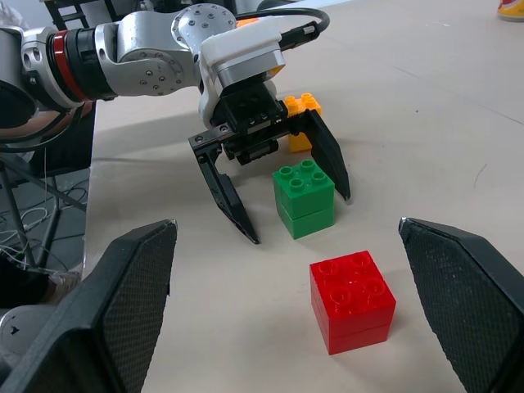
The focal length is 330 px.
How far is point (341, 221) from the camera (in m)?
0.22
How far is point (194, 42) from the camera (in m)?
0.25
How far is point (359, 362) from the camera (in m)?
0.15
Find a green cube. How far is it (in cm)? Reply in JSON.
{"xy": [304, 190], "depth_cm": 19.6}
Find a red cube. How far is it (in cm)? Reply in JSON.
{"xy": [354, 303], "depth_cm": 13.3}
